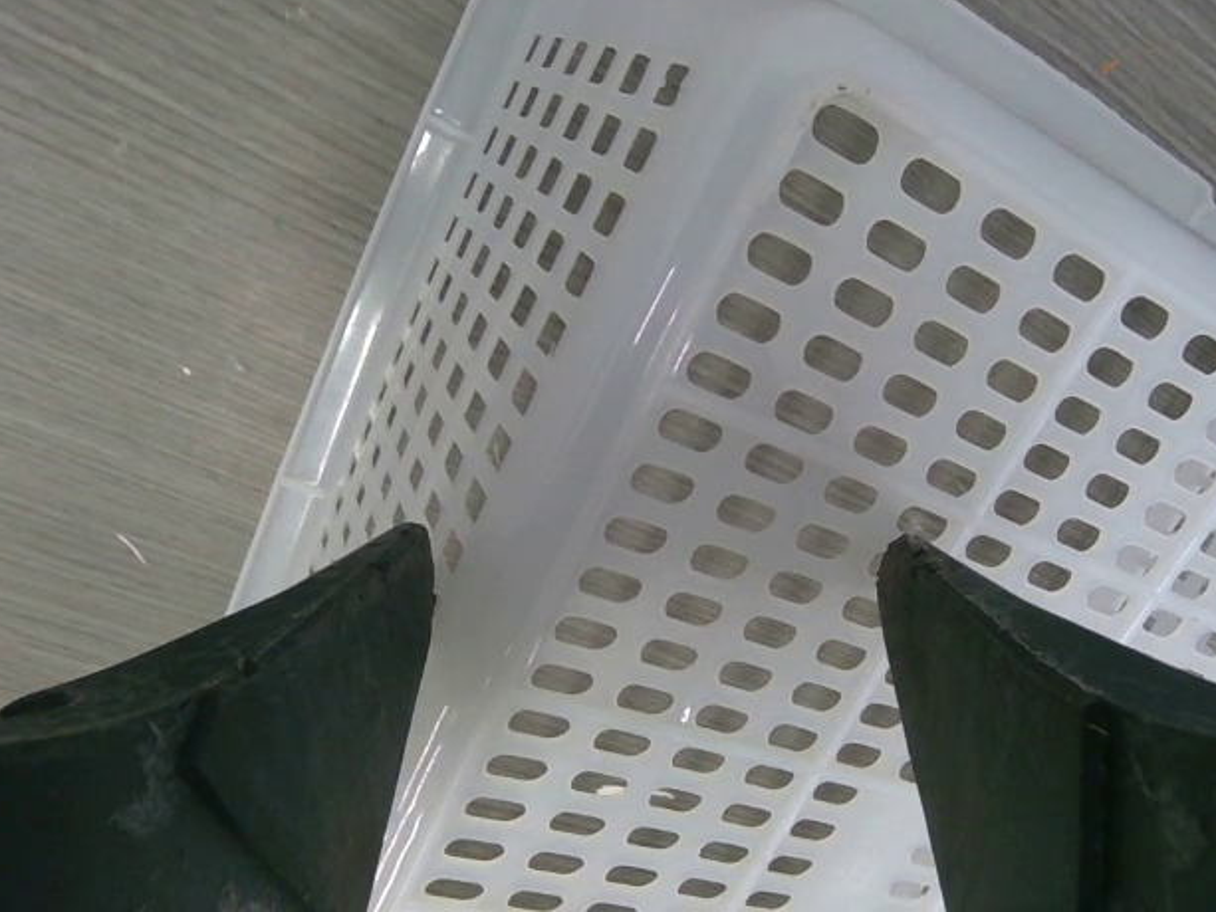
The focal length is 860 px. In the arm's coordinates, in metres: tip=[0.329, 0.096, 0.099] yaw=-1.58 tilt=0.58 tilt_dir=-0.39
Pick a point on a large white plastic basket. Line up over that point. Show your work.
Large white plastic basket: pixel (802, 298)
Spot straight below the gripper: (654, 550)
Offset right in the image: about 0.017 m
Offset up in the image: about 0.046 m
Image right, in the arm's axes = (cos(yaw), sin(yaw)) = (cos(-1.58), sin(-1.58)) = (-0.009, -1.000)
Image up, in the arm's axes = (-sin(yaw), cos(yaw)) = (1.000, -0.009)
Move = offset right * image right + offset up * image up = 0.017 * (-0.009, -1.000) + 0.046 * (1.000, -0.009) = (0.046, -0.017) m
Target = tip + move = (0.329, 0.096) + (0.046, -0.017) = (0.375, 0.079) m
Distance to move = sqrt(0.046^2 + (-0.017)^2) = 0.049 m
Already lined up (within 0.02 m)? 0.049 >= 0.02, so no
